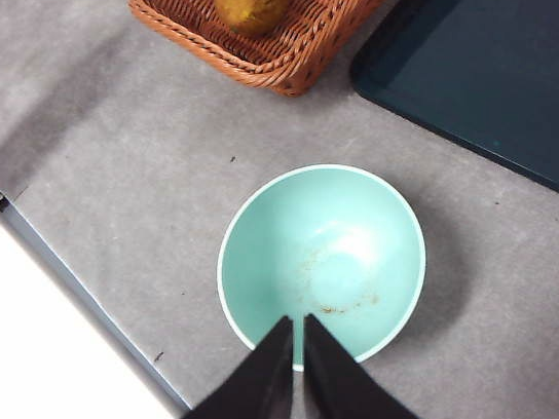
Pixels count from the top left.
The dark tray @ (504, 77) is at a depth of 13 in.
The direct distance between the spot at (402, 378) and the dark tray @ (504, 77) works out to 8 in.
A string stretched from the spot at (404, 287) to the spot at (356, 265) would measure 2 in.
